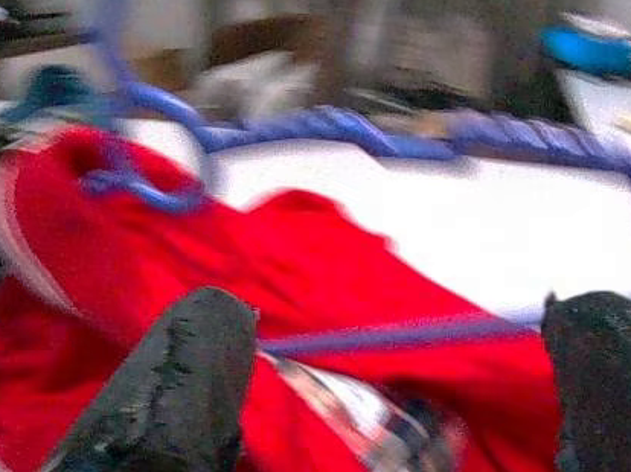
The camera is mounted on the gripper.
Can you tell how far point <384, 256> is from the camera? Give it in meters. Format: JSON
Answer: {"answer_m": 0.505}
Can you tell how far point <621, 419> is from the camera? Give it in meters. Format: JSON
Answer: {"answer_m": 0.070}
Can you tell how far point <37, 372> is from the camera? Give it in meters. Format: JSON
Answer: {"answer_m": 0.325}
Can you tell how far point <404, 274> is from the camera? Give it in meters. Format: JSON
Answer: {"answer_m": 0.478}
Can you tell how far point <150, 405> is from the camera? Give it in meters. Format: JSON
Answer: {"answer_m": 0.066}
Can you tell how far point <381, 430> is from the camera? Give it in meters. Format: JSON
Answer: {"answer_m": 0.296}
